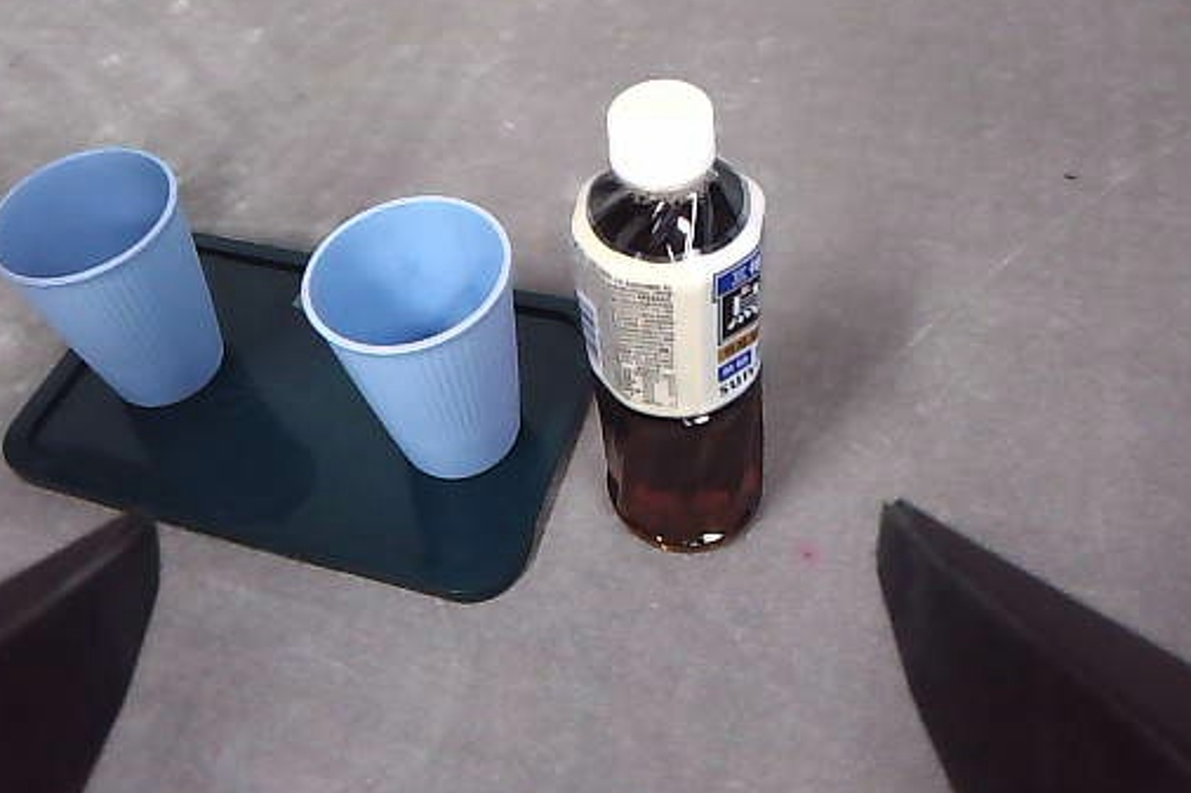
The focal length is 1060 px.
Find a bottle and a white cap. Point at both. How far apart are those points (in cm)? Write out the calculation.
Bottle: at (669, 224), depth ~ 31.3 cm
White cap: at (657, 118), depth ~ 30.1 cm
Offset across the image ~ 3.0 cm
Depth offset = 31.3 - 30.1 = 1.2 cm
Total distance = sqrt(offset across the image**2 + depth offset**2) = sqrt(3.0**2 + 1.2**2) = 3.2 cm
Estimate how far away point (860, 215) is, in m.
0.541
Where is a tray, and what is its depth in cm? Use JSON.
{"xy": [276, 460], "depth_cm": 48.5}
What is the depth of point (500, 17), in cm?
69.5
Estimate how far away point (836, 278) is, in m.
0.517
